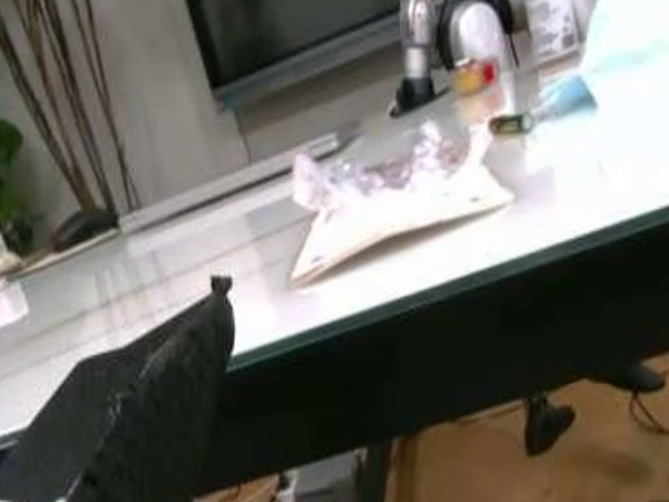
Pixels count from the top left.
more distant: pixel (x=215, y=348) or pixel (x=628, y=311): Pixel (x=628, y=311).
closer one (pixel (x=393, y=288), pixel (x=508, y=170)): Pixel (x=393, y=288).
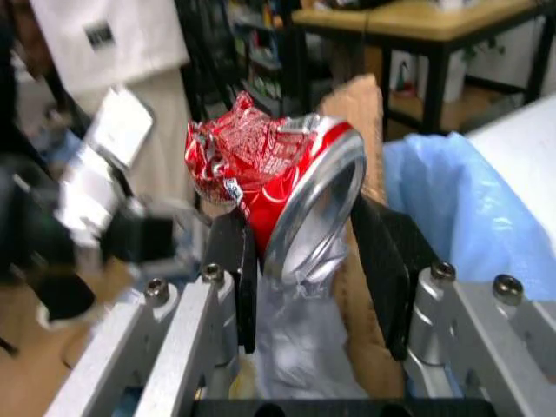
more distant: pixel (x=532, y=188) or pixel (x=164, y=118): Pixel (x=164, y=118).
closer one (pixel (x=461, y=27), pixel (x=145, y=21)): Pixel (x=145, y=21).
